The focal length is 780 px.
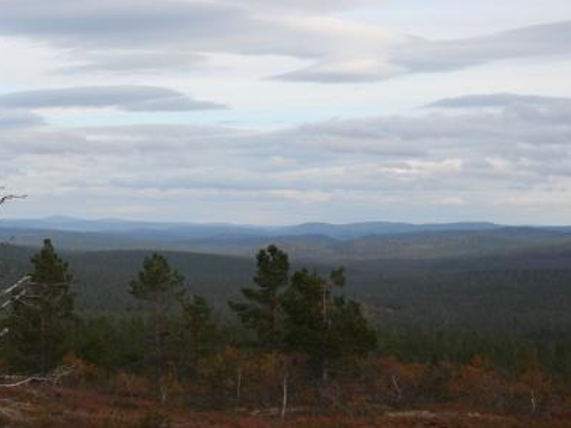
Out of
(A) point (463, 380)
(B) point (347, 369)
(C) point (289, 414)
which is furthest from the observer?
(A) point (463, 380)

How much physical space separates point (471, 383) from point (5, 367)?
147ft

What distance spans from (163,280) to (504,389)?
3369cm

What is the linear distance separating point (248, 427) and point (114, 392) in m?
31.5

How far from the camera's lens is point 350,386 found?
71701 mm

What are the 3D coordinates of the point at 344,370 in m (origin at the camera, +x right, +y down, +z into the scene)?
(4.81, 12.88, 64.10)

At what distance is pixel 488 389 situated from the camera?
71274 mm

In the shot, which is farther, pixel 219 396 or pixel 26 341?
pixel 219 396

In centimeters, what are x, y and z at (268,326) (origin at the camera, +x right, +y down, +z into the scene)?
(-124, 829, 5684)

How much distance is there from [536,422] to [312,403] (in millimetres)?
22430

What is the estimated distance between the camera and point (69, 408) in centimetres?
4838

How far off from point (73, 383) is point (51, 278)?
62.9 ft

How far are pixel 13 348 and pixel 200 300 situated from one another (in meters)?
16.1

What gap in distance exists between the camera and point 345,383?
237 ft

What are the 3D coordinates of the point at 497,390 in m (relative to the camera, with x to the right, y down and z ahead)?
(18.95, 15.92, 71.08)

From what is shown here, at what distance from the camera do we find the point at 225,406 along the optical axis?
6194cm

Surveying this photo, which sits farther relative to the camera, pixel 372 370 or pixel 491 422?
pixel 372 370

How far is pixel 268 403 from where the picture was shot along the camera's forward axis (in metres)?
64.0

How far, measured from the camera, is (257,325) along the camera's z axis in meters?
57.0

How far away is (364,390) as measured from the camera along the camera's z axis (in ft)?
235

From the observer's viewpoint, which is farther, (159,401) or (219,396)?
(219,396)

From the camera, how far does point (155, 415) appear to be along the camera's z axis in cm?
3584

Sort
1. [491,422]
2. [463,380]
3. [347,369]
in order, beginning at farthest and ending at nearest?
[463,380] → [347,369] → [491,422]
